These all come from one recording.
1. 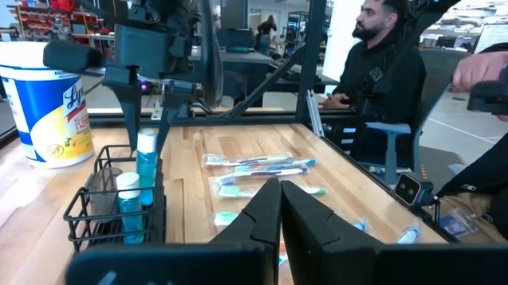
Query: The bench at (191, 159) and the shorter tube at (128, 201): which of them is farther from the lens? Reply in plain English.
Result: The bench.
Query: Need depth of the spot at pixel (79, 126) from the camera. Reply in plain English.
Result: Its depth is about 45.2 cm.
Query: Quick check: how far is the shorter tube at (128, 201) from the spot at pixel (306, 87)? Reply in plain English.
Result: Close to 57.7 cm.
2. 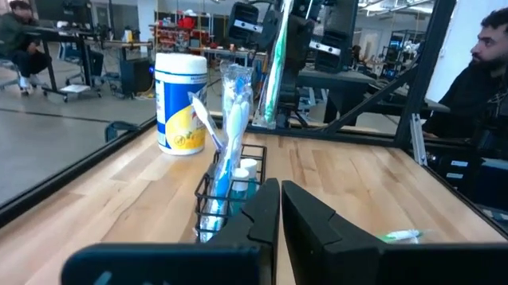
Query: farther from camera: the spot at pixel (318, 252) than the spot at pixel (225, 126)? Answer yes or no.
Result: No.
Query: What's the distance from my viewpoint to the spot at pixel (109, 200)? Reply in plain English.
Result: Close to 38.8 cm.
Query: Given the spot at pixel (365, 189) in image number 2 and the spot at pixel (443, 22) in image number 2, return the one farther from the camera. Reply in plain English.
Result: The spot at pixel (443, 22) in image number 2, I'd say.
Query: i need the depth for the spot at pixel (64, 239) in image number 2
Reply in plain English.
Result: It's about 31.5 cm away.
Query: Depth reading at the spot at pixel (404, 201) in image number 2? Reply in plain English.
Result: 45.6 cm, roughly.
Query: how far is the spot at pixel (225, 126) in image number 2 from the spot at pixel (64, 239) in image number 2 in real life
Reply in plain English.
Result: Roughly 25.2 cm in a straight line.
